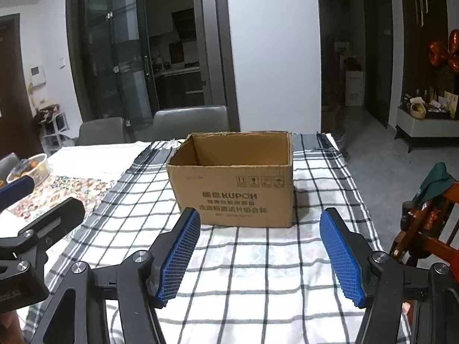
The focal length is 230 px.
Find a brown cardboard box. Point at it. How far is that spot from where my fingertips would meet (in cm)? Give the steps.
Where the fingertips would meet: at (262, 212), depth ≈ 12.9 cm
Brown cardboard box: at (237, 179), depth ≈ 39.1 cm
Ahead = object depth - fingertip depth = 39.1 - 12.9 = 26.2 cm
Right of the fingertips ≈ -4.1 cm
Down from the fingertips ≈ 1.5 cm
Total distance = √(ahead² + right² + down²) = √(26.2² + (-4.1)² + 1.5²) = 26.6 cm
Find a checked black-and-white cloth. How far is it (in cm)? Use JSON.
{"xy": [259, 303], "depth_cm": 29.7}
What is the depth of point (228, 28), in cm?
136.8
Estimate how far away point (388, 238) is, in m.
1.167
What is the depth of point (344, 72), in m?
3.351
